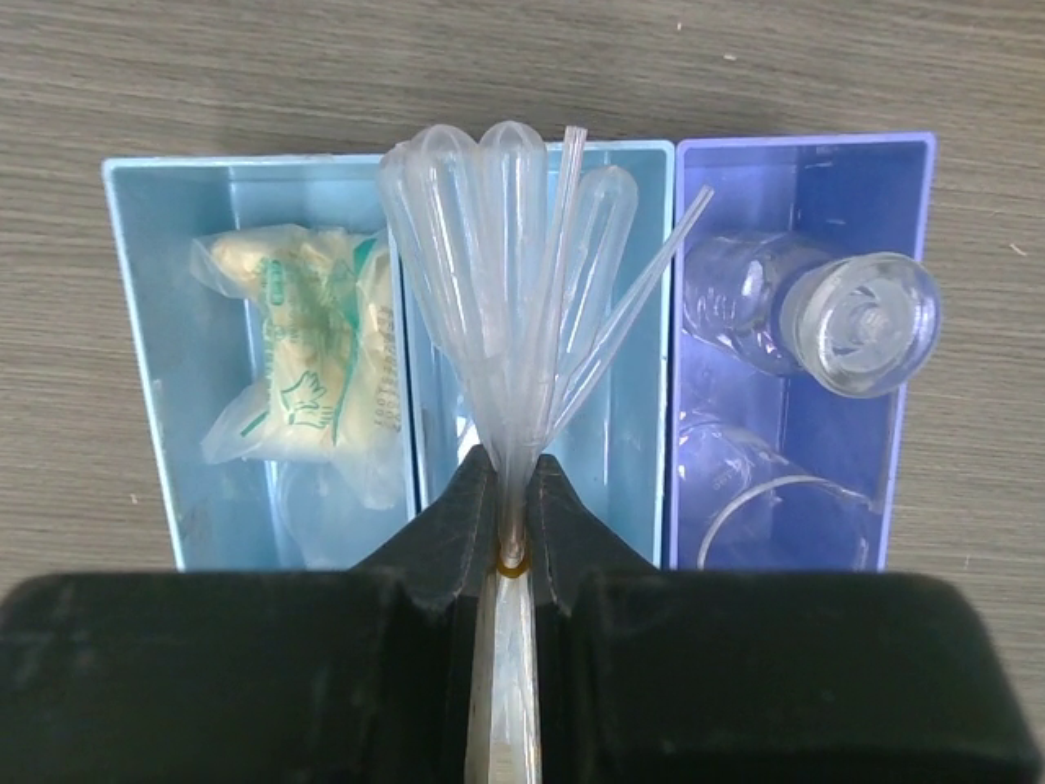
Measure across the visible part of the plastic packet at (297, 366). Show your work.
Actual size ≈ 8.1 cm
Endpoints: (289, 225), (303, 462)
Size in pixels = sqrt((303 - 289)^2 + (462 - 225)^2) = 237 px
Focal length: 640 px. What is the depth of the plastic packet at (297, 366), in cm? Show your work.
Distance from the camera = focal length * actual size / size in pixels = 640 * 8.1 / 237 = 21.9 cm
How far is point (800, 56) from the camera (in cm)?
23.2
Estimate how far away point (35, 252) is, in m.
0.23
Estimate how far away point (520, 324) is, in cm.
14.0
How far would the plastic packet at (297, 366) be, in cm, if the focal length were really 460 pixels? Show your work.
Distance from the camera = focal length * actual size / size in pixels = 460 * 8.1 / 237 = 15.7 cm
